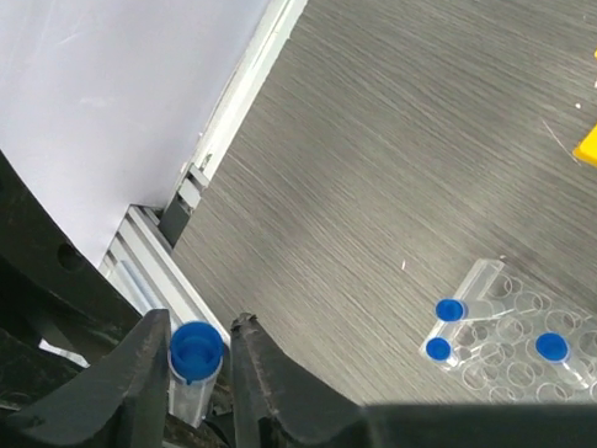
Q1. What's the camera's distance to the spot at pixel (302, 116), in cm?
A1. 49 cm

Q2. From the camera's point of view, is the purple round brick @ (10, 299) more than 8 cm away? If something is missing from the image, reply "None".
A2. None

Q3. Point to a blue cap. If something is missing from the image, reply "None".
A3. (197, 352)

Q4. I'm checking: the spot at pixel (513, 378) further than 70 cm from the camera?
A4. no

